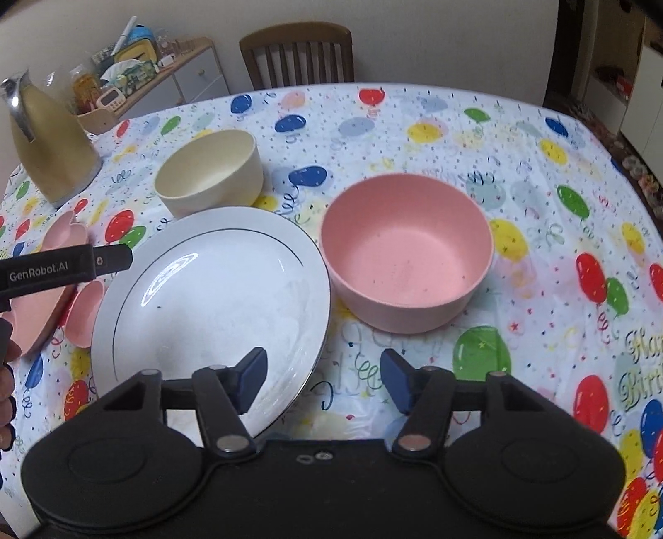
### Give the depth of pixel (188, 134) relative to the camera.
16.1 inches

### Depth of pixel (480, 242) from the viewer?
7.1 inches

### Give an estimate of the distance between pixel (357, 494) and pixel (480, 242).
7.0 inches

### Give the depth of pixel (220, 64) relative to the camera.
36.3 inches

### Tell me how far into the scene pixel (555, 334) sits, measured from the camera.
7.0 inches

### From where the camera stands, is pixel (404, 275) or pixel (357, 494) closer?
pixel (357, 494)

